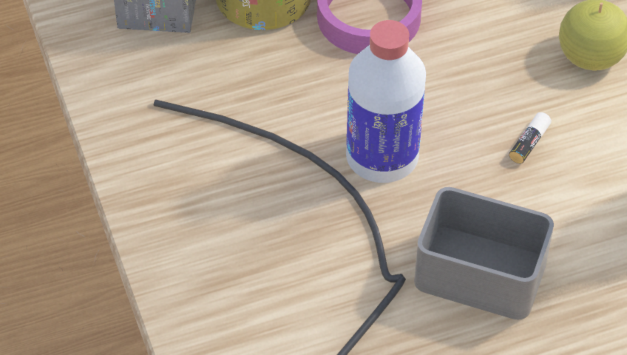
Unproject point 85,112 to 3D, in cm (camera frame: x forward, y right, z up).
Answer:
(140.9, -19.4, 5.6)

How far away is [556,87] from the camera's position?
56.24 inches

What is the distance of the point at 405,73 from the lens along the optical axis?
50.37 inches

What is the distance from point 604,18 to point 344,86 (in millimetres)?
228

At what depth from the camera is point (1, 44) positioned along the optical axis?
2.319 meters

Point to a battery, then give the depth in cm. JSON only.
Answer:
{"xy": [529, 137], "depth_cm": 137.5}

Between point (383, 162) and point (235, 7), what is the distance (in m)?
0.213

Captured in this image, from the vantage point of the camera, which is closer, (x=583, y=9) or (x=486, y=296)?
(x=486, y=296)

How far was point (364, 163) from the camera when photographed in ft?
4.429

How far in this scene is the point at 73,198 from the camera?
7.062ft

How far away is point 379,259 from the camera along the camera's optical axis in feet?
4.298

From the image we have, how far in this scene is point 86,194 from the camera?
7.075 ft

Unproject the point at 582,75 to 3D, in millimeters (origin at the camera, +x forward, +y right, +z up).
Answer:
(1438, 233, 89)

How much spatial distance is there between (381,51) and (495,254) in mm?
190

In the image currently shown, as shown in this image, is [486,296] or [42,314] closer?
[486,296]

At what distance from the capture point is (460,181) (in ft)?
4.477

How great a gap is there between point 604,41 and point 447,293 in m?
0.273
